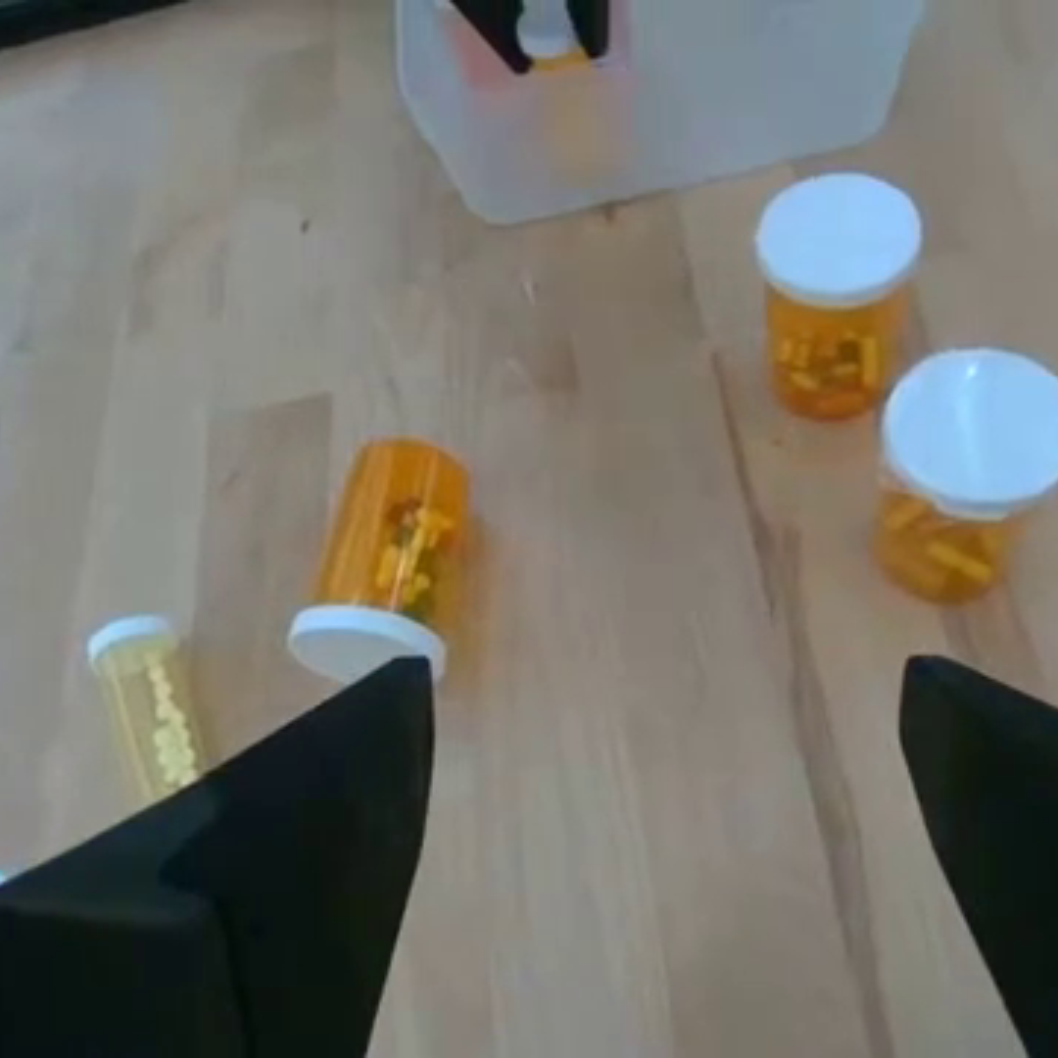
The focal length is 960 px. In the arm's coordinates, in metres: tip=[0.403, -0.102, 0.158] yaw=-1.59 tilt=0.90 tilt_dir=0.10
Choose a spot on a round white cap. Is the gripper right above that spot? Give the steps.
Round white cap: pixel (836, 233)
Spot straight below the gripper: (726, 928)
Offset right in the picture ≈ 0.046 m
Offset up in the picture ≈ 0.167 m
Picture right, in the arm's axes = (cos(yaw), sin(yaw)) = (cos(-1.59), sin(-1.59)) = (-0.019, -1.000)
Picture up, in the arm's axes = (-sin(yaw), cos(yaw)) = (1.000, -0.019)
Move = offset right × picture right + offset up × picture up = 0.046 × (-0.019, -1.000) + 0.167 × (1.000, -0.019) = (0.166, -0.049) m
New position = tip + move = (0.403, -0.102) + (0.166, -0.049) = (0.569, -0.151) m
Length of the move = √(0.166² + (-0.049)²) = 0.173 m
Lined up (within 0.02 m)? 0.173 ≥ 0.02, so no
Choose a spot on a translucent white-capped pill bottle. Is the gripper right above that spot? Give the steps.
Translucent white-capped pill bottle: pixel (985, 421)
Spot straight below the gripper: (726, 928)
Offset right in the picture ≈ 0.072 m
Offset up in the picture ≈ 0.100 m
Picture right, in the arm's axes = (cos(yaw), sin(yaw)) = (cos(-1.59), sin(-1.59)) = (-0.019, -1.000)
Picture up, in the arm's axes = (-sin(yaw), cos(yaw)) = (1.000, -0.019)
Move = offset right × picture right + offset up × picture up = 0.072 × (-0.019, -1.000) + 0.100 × (1.000, -0.019) = (0.099, -0.074) m
New position = tip + move = (0.403, -0.102) + (0.099, -0.074) = (0.502, -0.176) m
Length of the move = √(0.099² + (-0.074)²) = 0.124 m
Lined up (within 0.02 m)? 0.124 ≥ 0.02, so no
